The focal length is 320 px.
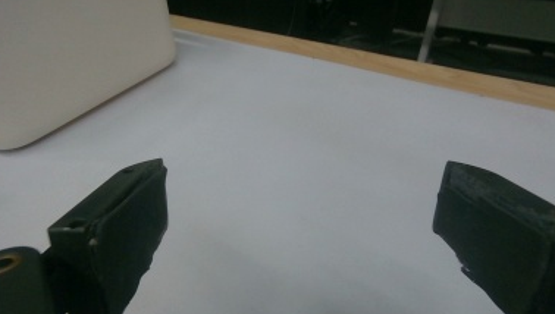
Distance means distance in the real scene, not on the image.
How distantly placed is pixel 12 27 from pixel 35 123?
8.7cm

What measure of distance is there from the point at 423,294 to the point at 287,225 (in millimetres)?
96

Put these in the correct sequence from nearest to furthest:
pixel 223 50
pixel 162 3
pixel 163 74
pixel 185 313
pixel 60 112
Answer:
pixel 185 313
pixel 60 112
pixel 162 3
pixel 163 74
pixel 223 50

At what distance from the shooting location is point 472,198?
0.077 meters

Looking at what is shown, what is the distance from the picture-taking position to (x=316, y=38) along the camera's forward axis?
183.4cm

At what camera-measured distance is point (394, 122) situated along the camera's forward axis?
0.322 meters

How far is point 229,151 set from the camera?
11.57 inches

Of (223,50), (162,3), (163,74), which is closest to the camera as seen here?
(162,3)

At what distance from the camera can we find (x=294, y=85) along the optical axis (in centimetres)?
37.8

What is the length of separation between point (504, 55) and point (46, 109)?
2161mm

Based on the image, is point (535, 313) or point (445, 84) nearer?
point (535, 313)

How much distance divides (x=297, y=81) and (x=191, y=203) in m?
0.208

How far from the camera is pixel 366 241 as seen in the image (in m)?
0.222

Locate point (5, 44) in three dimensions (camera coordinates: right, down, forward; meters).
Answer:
(-0.221, -0.091, 0.252)

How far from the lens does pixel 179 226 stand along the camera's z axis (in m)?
0.232

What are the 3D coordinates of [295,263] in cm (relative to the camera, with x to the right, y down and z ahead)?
(1.2, 7.0, 21.0)

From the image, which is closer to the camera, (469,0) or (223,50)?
(223,50)

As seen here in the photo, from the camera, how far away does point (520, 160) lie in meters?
0.277

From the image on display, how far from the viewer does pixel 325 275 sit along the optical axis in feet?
0.669

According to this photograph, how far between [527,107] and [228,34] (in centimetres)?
44.5

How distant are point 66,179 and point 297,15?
4.733 feet

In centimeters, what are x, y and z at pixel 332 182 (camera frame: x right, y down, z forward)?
(4.5, 2.1, 26.3)
